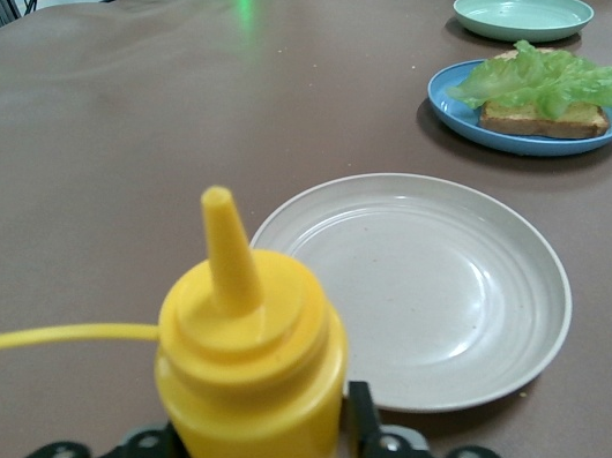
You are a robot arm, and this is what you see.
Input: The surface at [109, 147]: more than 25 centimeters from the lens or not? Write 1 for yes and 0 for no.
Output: 1
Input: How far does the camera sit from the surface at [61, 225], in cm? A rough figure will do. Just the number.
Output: 36
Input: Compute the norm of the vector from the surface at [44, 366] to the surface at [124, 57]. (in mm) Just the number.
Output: 513
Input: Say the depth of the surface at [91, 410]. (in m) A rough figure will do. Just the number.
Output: 0.24
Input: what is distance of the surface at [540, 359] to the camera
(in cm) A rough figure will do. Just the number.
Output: 23
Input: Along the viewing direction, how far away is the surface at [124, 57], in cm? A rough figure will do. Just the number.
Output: 64
